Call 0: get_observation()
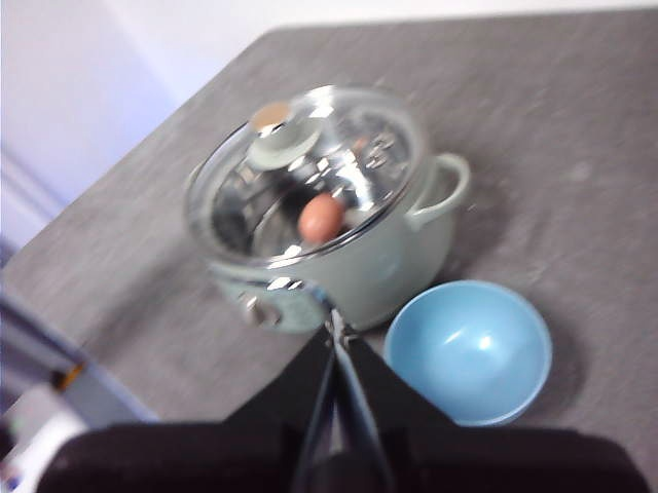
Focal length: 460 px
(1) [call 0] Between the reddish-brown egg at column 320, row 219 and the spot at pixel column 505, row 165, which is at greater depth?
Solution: the spot at pixel column 505, row 165
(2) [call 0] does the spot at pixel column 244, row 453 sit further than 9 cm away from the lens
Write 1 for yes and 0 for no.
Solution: 0
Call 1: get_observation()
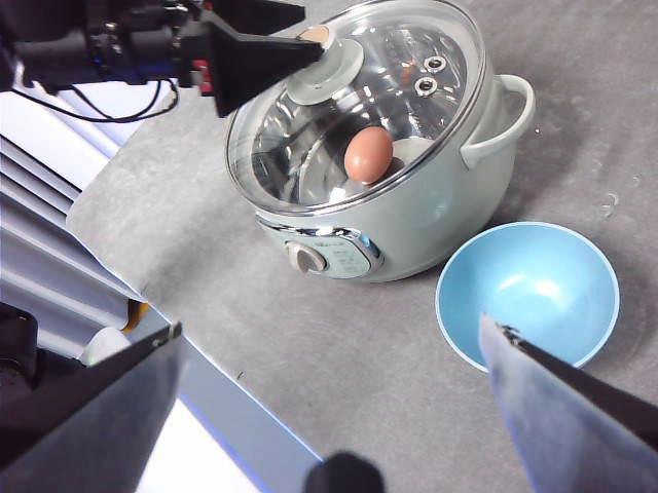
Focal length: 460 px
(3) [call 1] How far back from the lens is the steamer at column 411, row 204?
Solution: roughly 33.8 cm
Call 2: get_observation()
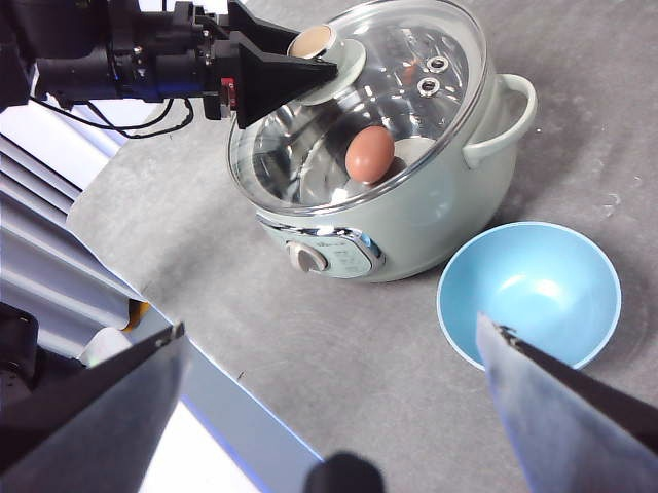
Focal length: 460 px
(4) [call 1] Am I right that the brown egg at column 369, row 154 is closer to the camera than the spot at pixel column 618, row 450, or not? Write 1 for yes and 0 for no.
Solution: 0
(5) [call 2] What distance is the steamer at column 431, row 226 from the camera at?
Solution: roughly 35.9 cm
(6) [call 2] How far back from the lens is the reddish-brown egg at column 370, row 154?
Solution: roughly 42.1 cm
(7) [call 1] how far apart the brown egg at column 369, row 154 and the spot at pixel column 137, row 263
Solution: roughly 39.2 cm
